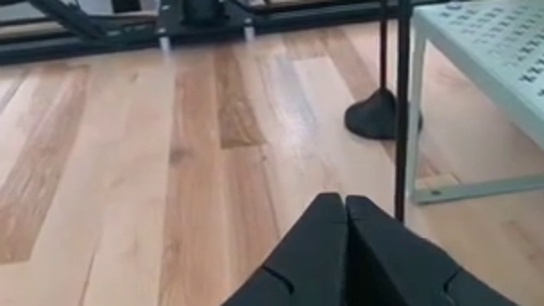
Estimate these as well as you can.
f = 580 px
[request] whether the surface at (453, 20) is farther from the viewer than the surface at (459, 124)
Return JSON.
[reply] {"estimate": false}
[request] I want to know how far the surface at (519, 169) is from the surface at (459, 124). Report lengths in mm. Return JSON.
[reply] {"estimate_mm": 80}
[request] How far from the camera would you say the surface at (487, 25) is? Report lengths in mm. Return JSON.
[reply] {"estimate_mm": 304}
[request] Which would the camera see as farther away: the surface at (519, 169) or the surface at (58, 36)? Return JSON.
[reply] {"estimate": "surface at (58, 36)"}
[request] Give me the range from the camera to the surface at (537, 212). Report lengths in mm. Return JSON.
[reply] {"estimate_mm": 377}
